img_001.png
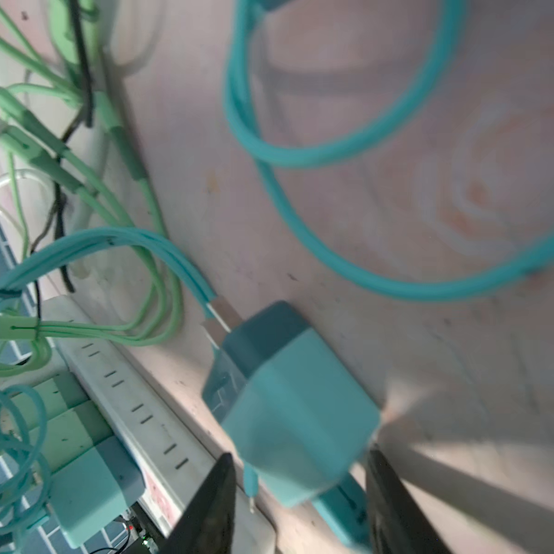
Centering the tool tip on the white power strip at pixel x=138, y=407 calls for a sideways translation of 0.106m left.
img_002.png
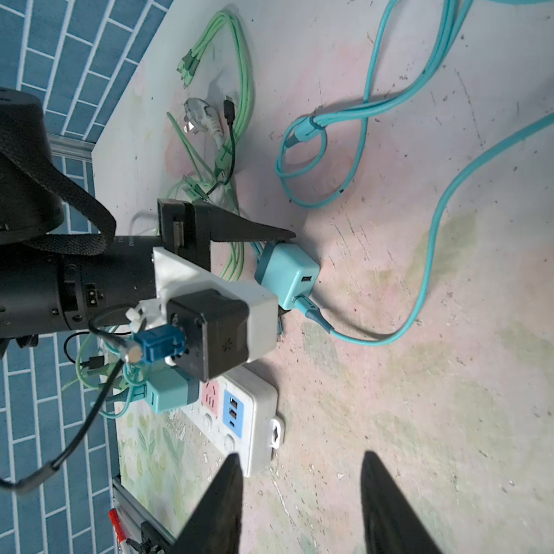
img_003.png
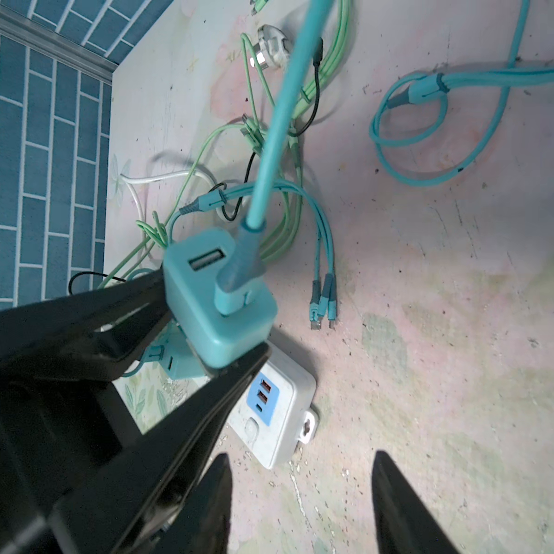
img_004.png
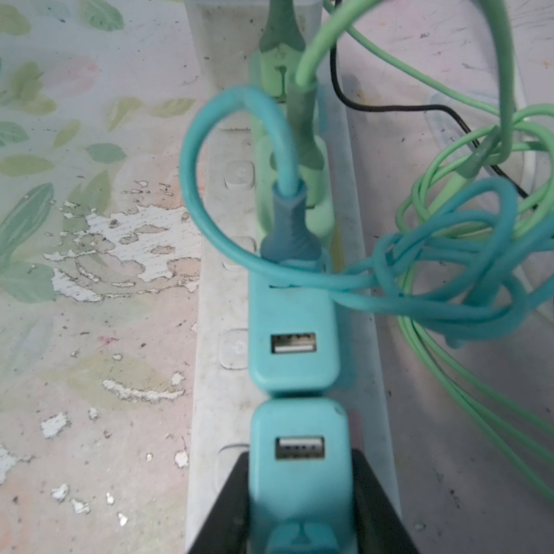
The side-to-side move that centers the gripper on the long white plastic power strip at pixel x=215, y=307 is 0.030m left.
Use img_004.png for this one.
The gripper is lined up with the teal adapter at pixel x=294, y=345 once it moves 0.001m right and 0.037m up.
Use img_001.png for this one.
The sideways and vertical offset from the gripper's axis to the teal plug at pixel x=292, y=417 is 0.000m left and 0.024m up.
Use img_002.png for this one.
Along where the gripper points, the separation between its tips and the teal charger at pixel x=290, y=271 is 0.159m.
